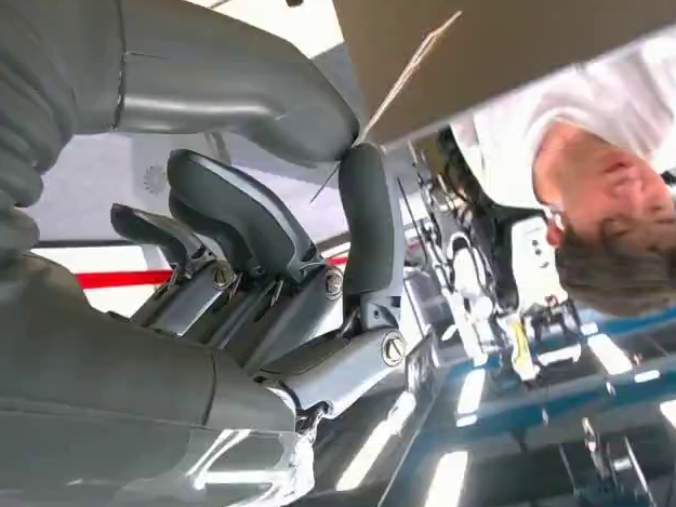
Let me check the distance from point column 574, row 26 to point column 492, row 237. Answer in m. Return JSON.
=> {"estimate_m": 1.858}
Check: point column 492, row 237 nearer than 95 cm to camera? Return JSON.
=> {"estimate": false}
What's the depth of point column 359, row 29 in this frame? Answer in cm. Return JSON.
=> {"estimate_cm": 34.3}
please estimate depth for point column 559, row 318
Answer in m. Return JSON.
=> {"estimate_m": 2.054}
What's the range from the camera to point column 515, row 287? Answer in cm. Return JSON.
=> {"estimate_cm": 199.9}
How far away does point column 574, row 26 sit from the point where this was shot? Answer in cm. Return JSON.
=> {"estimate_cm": 28.0}
